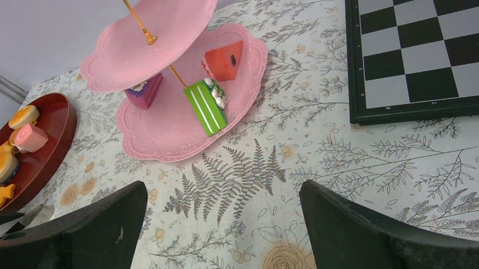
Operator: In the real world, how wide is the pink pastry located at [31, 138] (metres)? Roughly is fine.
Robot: 0.06 m.
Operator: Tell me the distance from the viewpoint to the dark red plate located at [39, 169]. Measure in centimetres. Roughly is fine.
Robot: 52 cm.
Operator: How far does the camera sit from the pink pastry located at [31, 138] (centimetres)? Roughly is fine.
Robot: 54 cm.
